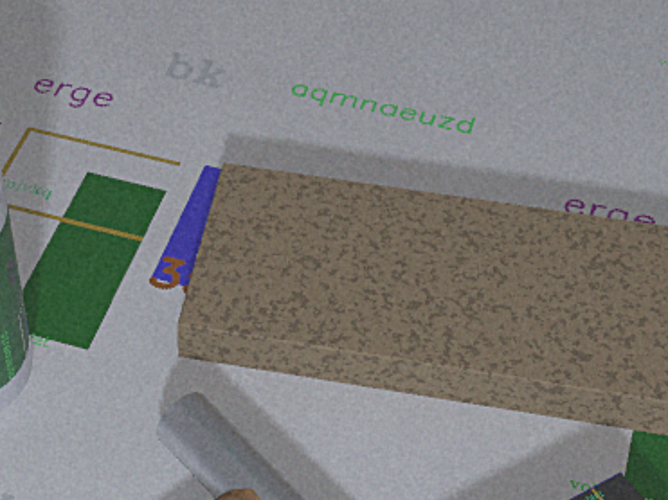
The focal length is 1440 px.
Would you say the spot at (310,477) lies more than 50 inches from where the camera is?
Nope
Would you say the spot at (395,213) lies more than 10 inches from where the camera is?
Yep
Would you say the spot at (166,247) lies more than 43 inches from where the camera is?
Nope
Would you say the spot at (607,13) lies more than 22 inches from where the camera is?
Yep
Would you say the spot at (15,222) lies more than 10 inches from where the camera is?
Yep
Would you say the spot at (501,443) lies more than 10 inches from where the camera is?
Yep
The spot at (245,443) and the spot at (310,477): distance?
Roughly 1.5 inches
